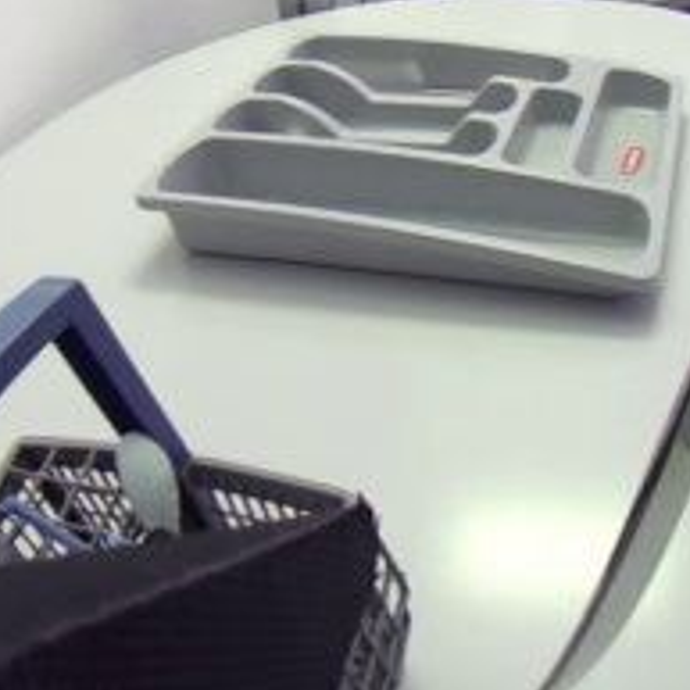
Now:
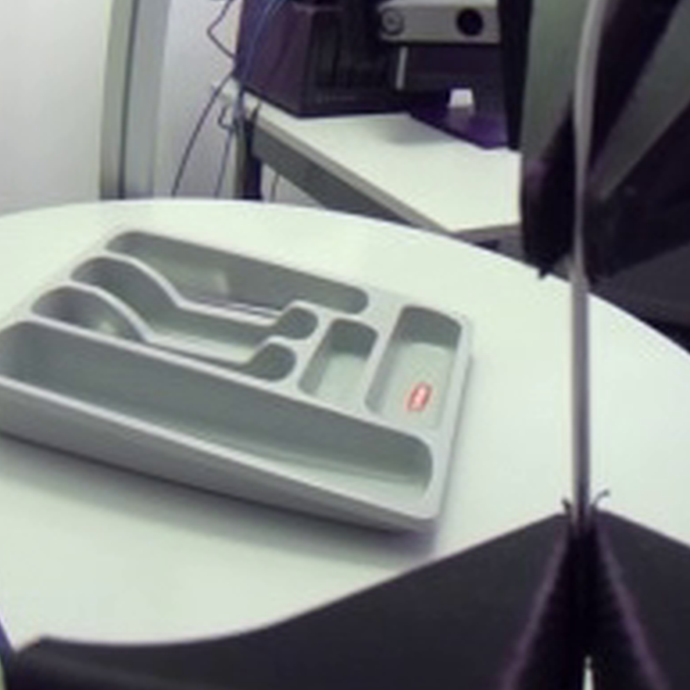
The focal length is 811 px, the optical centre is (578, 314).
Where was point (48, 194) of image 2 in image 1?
[227, 32]
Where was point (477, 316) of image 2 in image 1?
[687, 75]
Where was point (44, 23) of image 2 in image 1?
out of view
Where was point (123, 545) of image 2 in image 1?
[327, 340]
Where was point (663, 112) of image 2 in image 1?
moved
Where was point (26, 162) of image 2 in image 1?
[201, 2]
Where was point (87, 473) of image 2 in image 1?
[287, 275]
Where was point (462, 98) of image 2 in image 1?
out of view
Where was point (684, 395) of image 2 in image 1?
out of view
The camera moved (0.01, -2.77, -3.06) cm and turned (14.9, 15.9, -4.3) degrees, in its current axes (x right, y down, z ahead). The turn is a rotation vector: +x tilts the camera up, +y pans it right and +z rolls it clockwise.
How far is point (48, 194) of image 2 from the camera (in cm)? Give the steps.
In image 1: (227, 32)
Lens distortion: too large to triangulate
Estimated depth ≈ 104.5 cm
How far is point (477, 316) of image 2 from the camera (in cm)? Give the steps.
In image 1: (687, 75)
Lens distortion: too large to triangulate
Estimated depth ≈ 81.6 cm
